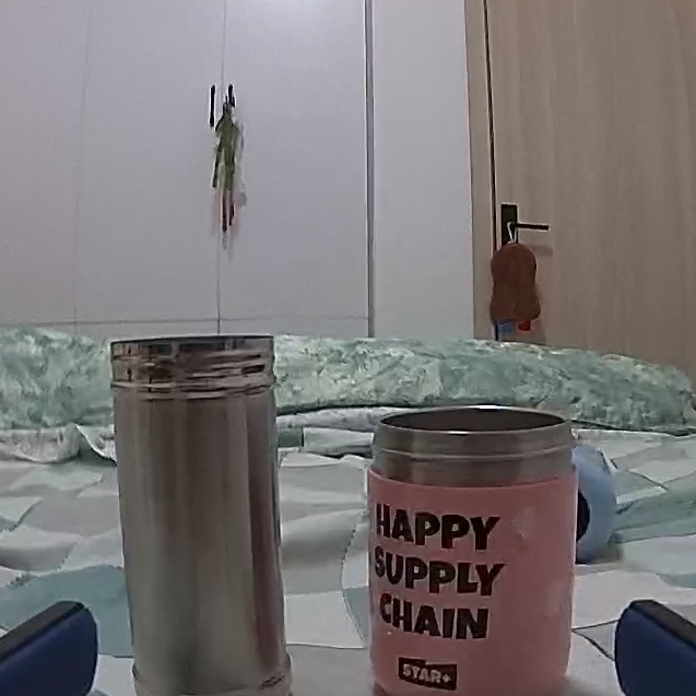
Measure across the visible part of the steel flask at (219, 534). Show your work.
Actual span ≈ 5.7 cm
Edge pixels: (123, 540), (279, 531)
Span in pixels = √((279 - 123)² + (540 - 531)²) = 156 px
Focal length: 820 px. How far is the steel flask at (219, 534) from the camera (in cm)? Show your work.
Distance from the camera = focal length × actual span / span in pixels = 820 × 5.7 / 156 = 30.0 cm
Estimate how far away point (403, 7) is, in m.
2.312
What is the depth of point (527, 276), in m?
2.335
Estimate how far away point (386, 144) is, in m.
2.330
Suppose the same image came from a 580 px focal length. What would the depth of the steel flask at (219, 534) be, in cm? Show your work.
Distance from the camera = focal length × actual span / span in pixels = 580 × 5.7 / 156 = 21.2 cm
